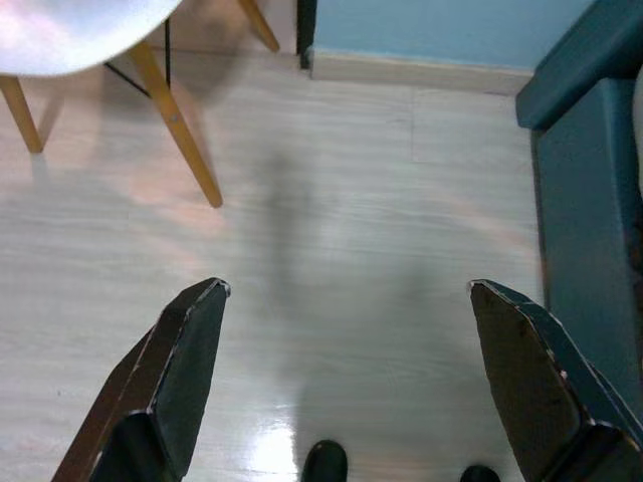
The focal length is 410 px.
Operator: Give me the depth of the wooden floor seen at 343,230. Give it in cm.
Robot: 74cm
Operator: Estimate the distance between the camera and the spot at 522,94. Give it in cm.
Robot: 82cm
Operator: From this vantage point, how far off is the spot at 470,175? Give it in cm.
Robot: 80cm
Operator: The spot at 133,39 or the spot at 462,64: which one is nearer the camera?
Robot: The spot at 133,39
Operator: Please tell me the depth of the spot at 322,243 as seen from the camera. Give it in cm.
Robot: 73cm
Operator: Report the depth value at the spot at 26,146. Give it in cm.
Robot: 76cm
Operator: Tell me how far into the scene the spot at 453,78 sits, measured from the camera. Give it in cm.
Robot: 79cm
